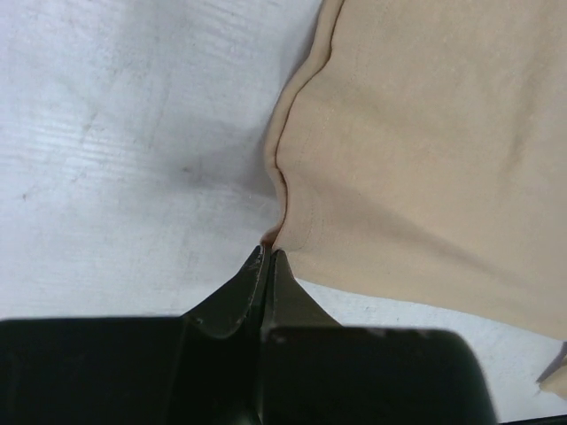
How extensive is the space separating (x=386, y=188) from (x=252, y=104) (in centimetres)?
9.7

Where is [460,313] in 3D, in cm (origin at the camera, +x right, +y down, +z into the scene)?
(16.0, 8.8, 31.1)

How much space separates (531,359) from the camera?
397 millimetres

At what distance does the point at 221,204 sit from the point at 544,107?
217mm

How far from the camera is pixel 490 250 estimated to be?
272 millimetres

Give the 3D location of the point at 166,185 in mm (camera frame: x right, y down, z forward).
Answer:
(-60, -16, 180)

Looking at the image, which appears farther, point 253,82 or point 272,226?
point 272,226

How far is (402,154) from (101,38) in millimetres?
166

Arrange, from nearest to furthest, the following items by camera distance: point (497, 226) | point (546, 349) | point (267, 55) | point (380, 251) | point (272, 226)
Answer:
1. point (267, 55)
2. point (272, 226)
3. point (380, 251)
4. point (497, 226)
5. point (546, 349)

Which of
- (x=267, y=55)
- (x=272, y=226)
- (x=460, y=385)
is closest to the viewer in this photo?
(x=460, y=385)

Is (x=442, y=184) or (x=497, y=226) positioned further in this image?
(x=497, y=226)

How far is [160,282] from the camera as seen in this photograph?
207mm

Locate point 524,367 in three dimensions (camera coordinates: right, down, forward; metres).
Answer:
(0.281, 0.175, 0.400)

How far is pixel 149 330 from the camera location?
3.2 cm

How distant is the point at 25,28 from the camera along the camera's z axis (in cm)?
13.5

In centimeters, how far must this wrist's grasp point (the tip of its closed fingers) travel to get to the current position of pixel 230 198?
5.7

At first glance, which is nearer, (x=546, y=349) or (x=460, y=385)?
(x=460, y=385)

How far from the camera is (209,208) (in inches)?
7.60

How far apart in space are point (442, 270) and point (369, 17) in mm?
189

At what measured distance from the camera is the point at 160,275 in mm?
204

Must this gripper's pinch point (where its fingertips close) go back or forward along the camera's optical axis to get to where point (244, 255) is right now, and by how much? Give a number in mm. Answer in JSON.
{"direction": "forward", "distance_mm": 65}

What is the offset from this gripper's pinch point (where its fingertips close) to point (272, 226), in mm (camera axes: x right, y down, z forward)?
(-1, -11, 60)

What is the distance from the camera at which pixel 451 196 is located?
23.6 cm

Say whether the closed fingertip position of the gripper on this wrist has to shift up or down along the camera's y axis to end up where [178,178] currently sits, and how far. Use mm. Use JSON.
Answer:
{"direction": "up", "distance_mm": 37}

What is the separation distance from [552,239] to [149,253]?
32.0cm

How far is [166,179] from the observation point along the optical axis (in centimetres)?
17.8

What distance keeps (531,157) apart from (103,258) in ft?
0.934
